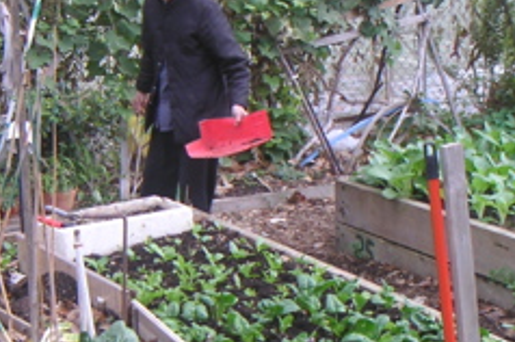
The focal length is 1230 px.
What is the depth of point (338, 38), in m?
7.385
